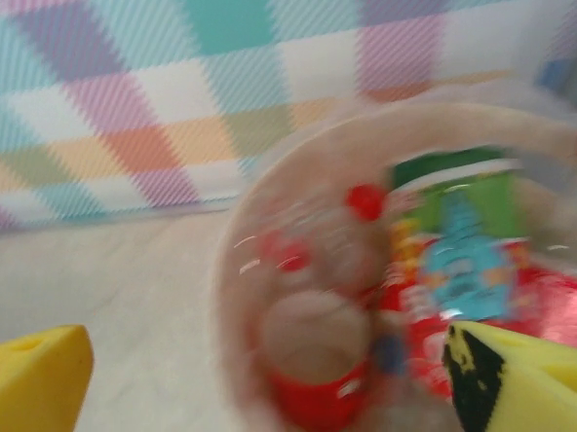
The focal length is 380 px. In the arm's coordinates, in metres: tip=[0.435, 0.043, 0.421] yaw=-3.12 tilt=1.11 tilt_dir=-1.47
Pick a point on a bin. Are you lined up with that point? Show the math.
Bin: pixel (238, 267)
Going straight down, the gripper lands: below the picture
Error right in the picture ≈ -0.036 m
Error up in the picture ≈ 0.084 m
Picture right, in the arm's axes = (cos(yaw), sin(yaw)) = (cos(-3.12), sin(-3.12)) = (-1.000, -0.022)
Picture up, in the arm's axes = (-sin(yaw), cos(yaw)) = (0.022, -1.000)
Move = error right * picture right + error up * picture up = -0.036 * (-1.000, -0.022) + 0.084 * (0.022, -1.000) = (0.038, -0.083) m
New position = tip + move = (0.435, 0.043) + (0.038, -0.083) = (0.473, -0.040) m
Length of the move = sqrt(0.038^2 + (-0.083)^2) = 0.091 m
Lined up (within 0.02 m)? 0.091 >= 0.02, so no
